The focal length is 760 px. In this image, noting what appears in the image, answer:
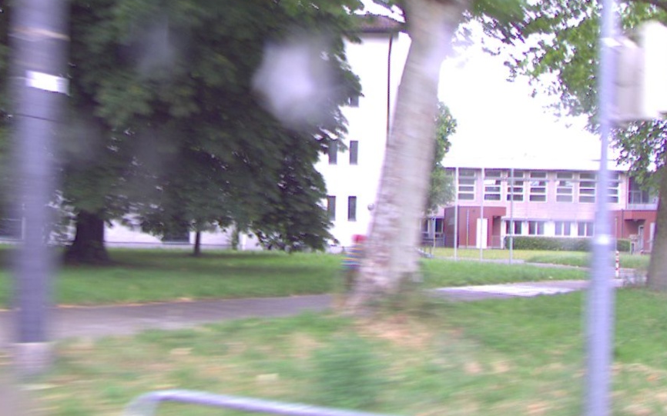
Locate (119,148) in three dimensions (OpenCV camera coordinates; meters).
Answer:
(-4.26, -1.15, 14.83)

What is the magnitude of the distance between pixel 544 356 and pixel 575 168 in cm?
7768

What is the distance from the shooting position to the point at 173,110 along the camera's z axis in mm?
12887

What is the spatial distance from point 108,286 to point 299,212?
7336 millimetres

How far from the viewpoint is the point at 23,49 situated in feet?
18.7

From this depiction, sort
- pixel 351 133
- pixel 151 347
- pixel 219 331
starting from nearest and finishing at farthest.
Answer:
1. pixel 151 347
2. pixel 219 331
3. pixel 351 133

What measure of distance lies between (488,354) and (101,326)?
407 centimetres

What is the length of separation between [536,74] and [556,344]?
54.6 feet

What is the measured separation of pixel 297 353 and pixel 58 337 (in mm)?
2289

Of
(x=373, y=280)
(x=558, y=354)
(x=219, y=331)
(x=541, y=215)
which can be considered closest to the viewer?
(x=219, y=331)

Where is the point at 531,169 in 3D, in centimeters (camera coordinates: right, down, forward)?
(1968, -371, 8201)

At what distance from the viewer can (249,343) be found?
7507mm

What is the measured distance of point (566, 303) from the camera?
13.2 metres

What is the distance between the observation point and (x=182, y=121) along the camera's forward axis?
14440mm

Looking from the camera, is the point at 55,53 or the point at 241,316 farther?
the point at 241,316

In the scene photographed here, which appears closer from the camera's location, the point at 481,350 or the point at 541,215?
the point at 481,350

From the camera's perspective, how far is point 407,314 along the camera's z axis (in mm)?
8788

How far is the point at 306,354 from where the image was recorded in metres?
7.19

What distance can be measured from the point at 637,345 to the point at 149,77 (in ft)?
28.3

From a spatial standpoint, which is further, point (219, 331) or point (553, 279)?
point (553, 279)

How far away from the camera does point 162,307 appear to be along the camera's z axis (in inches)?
400

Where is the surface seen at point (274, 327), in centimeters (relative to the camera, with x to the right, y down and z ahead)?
(-64, 123, 809)

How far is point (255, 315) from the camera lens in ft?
30.2
